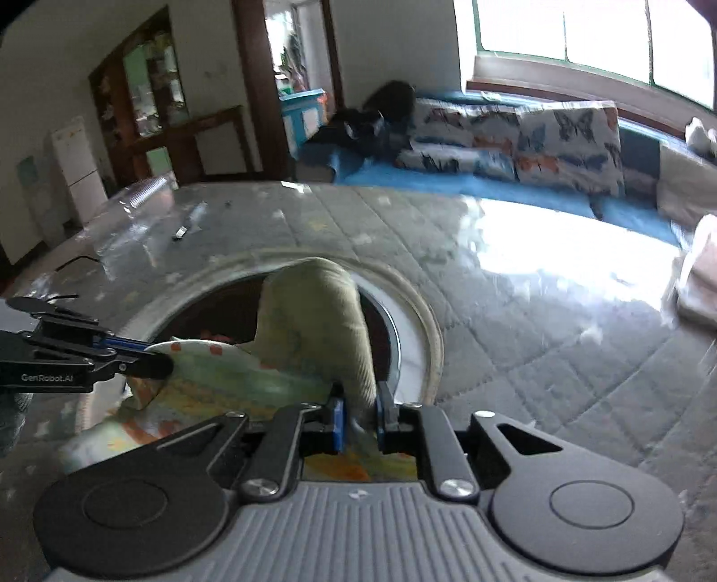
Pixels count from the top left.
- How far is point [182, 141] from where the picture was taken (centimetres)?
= 250.7
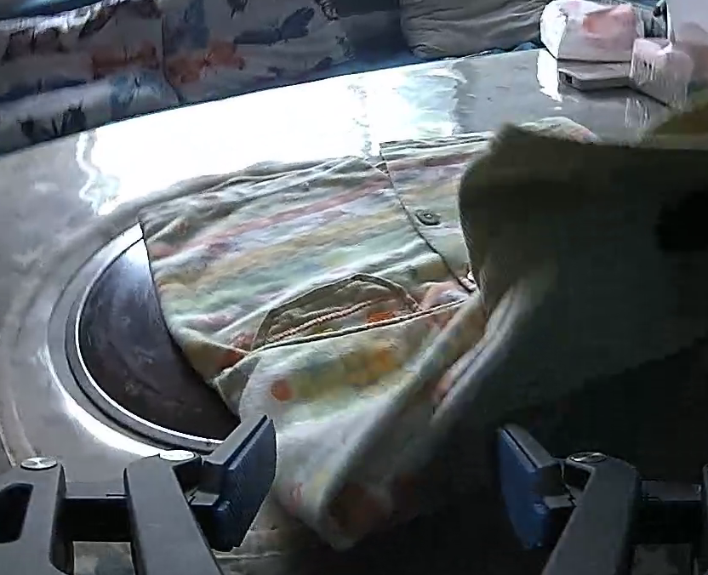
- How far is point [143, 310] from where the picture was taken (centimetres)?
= 32.9
